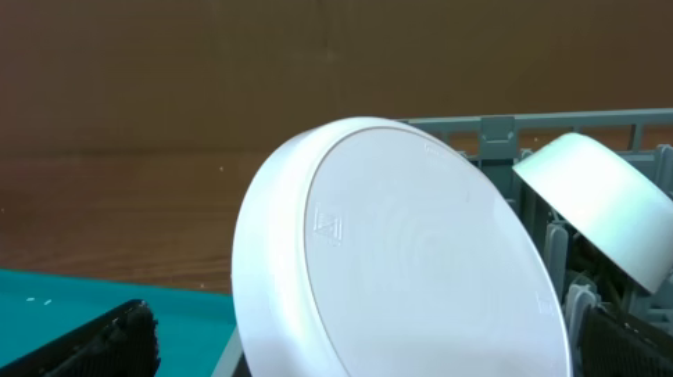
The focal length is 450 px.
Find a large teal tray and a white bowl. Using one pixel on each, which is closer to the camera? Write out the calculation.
Large teal tray: at (0, 311), depth ≈ 38.5 cm
White bowl: at (611, 203), depth ≈ 25.7 cm
Comparison: 25.7 < 38.5
Closer to the camera: white bowl
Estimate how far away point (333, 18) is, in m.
0.577
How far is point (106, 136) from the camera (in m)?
0.702
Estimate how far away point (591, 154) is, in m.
0.279
